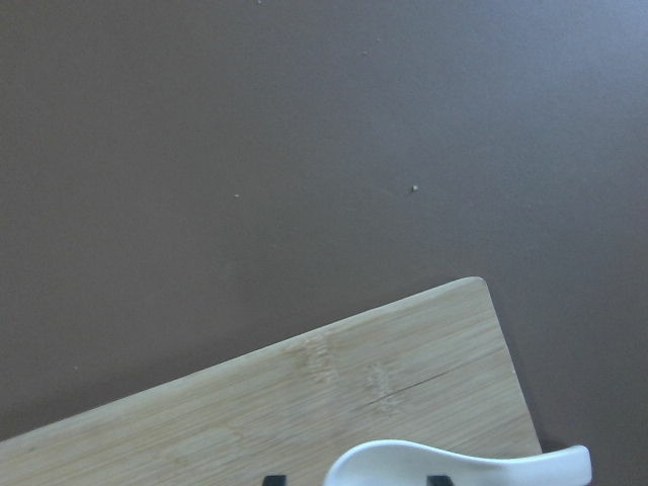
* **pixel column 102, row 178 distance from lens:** 7.6 inches
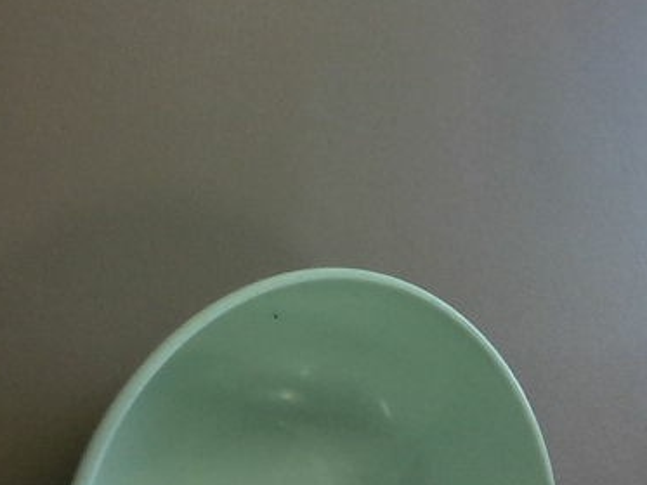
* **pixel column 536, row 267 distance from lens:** 12.5 inches
